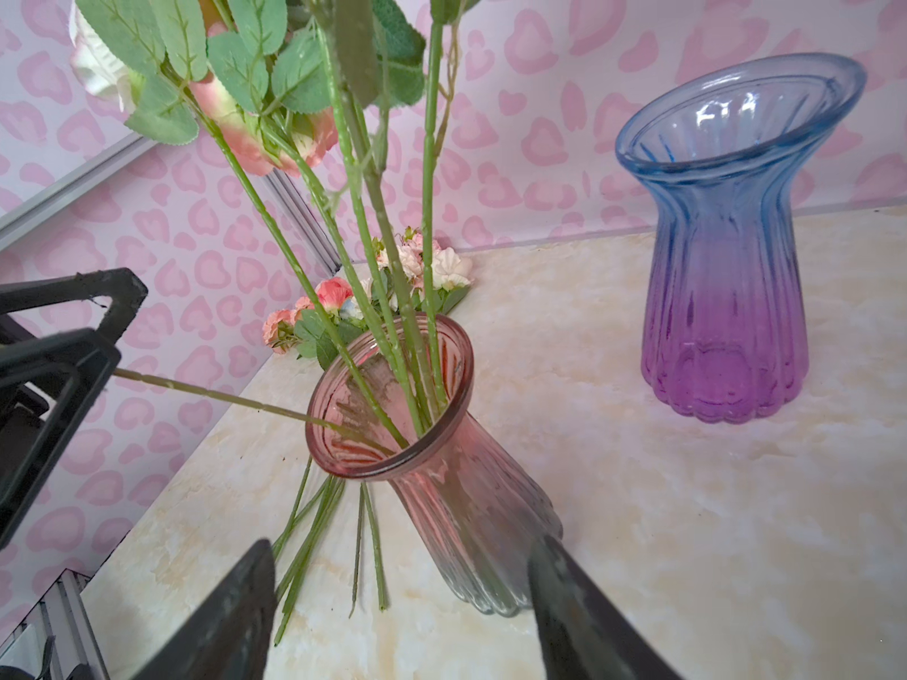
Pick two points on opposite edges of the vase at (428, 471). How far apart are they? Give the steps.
Physical size ≈ 21.0 cm
Endpoints: (360, 336), (499, 613)
Size in the image = sqrt((499 - 360)^2 + (613 - 336)^2) = 310 px
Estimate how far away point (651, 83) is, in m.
0.415
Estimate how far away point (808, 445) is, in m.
0.270
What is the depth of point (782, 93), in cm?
20.9
